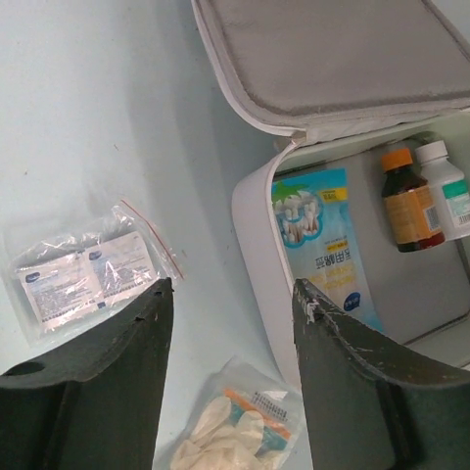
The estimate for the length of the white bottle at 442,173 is 10 cm.
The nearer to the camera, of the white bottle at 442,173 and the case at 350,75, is the case.
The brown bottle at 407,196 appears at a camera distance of 40 cm.
